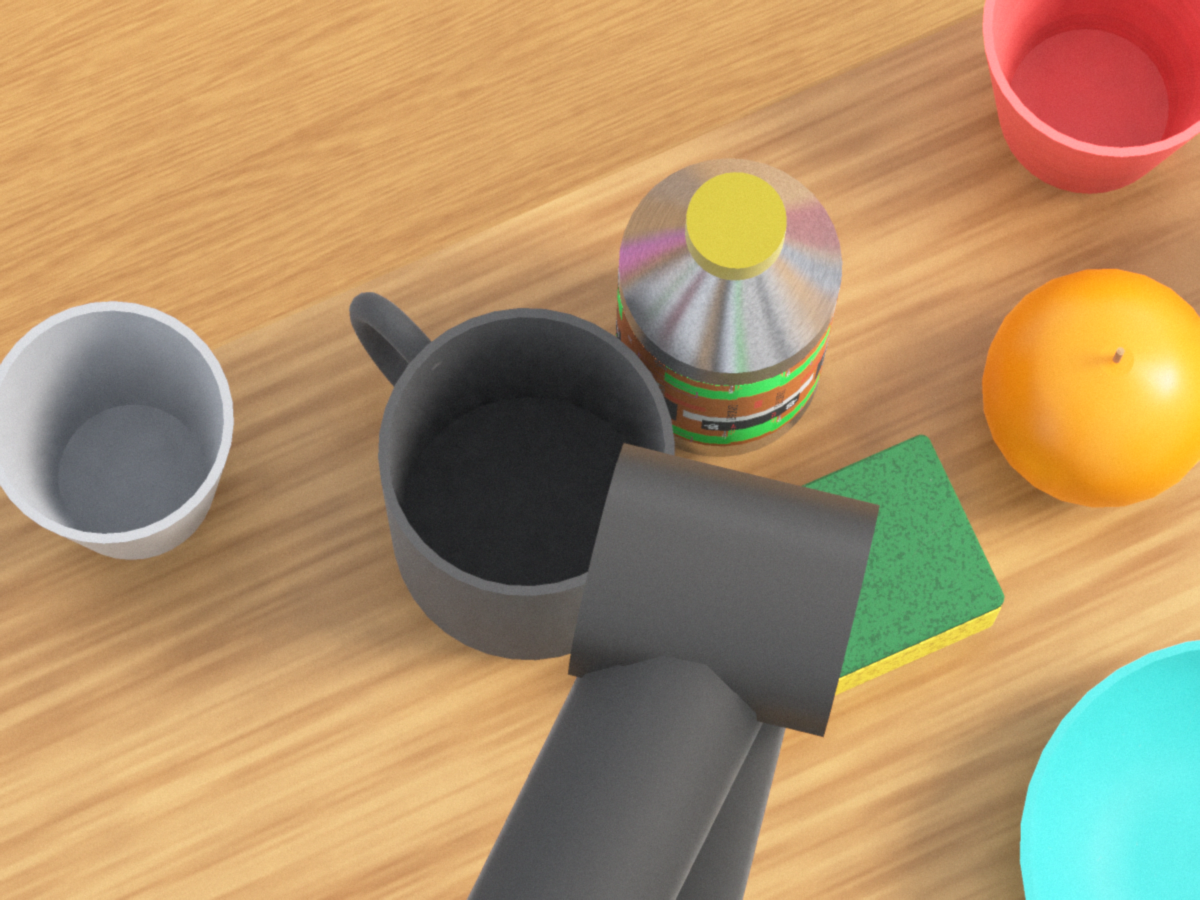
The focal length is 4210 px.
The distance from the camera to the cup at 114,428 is 140 cm.
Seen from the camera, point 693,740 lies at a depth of 98 cm.
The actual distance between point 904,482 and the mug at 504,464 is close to 13 cm.
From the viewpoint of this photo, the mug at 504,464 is 140 cm away.
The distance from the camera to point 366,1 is 228 cm.
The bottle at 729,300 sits 128 cm from the camera.
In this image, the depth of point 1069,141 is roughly 134 cm.
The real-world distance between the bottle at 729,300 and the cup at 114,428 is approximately 24 cm.
